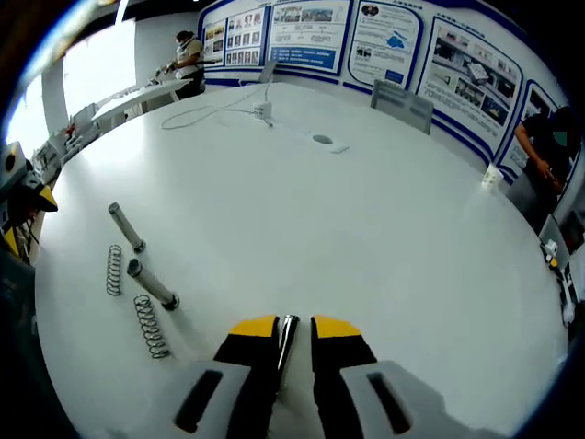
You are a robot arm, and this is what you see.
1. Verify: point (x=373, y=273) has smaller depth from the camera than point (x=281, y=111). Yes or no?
yes
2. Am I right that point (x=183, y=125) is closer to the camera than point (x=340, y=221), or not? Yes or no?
no
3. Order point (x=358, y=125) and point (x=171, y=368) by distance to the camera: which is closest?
point (x=171, y=368)
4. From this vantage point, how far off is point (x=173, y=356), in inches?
3.7 inches
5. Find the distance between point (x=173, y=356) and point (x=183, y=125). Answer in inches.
18.5 inches
